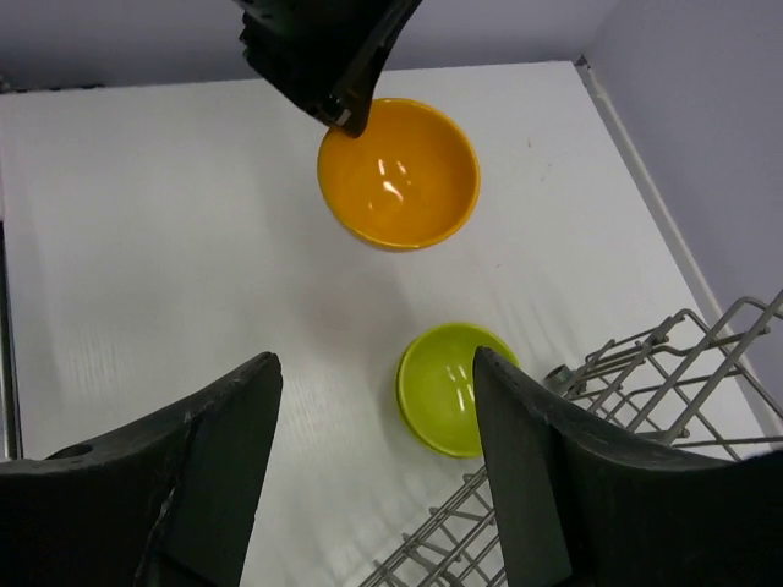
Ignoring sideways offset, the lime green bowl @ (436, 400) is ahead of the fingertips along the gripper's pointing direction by 12 cm.
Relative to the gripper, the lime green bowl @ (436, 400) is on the right.
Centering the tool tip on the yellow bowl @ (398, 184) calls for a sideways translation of 1 cm right.
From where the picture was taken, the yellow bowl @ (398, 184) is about 36 cm away.
